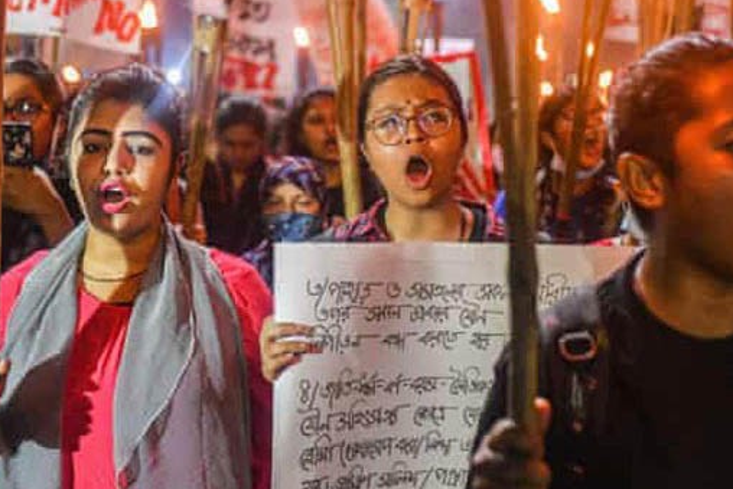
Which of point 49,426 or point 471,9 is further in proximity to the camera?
point 471,9

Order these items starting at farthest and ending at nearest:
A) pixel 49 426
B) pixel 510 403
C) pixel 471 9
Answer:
pixel 471 9 → pixel 49 426 → pixel 510 403

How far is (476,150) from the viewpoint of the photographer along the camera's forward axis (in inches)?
213

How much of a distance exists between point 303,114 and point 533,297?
405 centimetres

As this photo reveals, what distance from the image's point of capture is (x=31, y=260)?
10.7 feet

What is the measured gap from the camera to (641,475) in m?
2.63

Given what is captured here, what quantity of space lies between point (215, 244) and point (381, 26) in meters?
4.48

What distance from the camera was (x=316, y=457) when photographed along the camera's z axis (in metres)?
3.11

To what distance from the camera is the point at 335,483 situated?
10.2ft

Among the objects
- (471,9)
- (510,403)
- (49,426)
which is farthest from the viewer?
(471,9)

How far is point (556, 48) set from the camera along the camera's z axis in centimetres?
908

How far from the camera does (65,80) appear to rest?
5.85 meters

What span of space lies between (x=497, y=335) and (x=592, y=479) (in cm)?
59

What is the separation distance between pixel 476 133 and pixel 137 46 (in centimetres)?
130

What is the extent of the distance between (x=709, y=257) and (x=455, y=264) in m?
0.68

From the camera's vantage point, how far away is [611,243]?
341 cm

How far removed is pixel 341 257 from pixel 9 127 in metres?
1.26

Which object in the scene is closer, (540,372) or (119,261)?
(540,372)

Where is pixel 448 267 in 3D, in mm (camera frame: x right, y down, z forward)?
(180, 51, 3157)

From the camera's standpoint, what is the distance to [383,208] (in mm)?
3524

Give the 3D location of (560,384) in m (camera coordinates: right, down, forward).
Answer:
(0.35, 0.25, 2.62)

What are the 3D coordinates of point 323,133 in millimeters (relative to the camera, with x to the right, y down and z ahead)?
(-189, -495, 6362)

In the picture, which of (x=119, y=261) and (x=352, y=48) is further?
(x=352, y=48)
